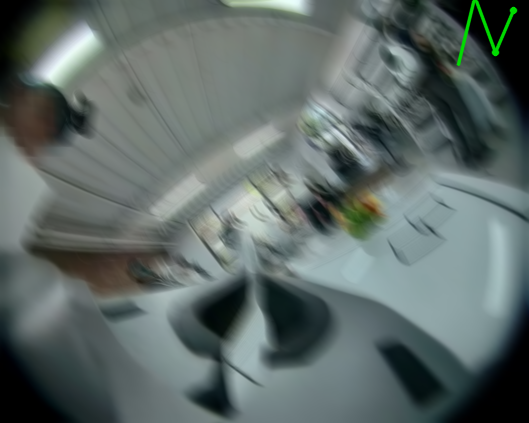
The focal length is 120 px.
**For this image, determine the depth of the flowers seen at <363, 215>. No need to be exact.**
0.2 metres

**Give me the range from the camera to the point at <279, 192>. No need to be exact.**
3.9 metres

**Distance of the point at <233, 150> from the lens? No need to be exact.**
2.8 metres

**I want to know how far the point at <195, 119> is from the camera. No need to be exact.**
1.5 metres

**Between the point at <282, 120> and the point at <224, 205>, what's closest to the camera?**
the point at <282, 120>

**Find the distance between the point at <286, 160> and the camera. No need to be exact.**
4.0 metres

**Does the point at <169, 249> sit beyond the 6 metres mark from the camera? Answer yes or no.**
no

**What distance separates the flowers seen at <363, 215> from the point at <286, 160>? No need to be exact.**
4.2 metres

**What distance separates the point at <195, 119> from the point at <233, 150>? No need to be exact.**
1.3 metres

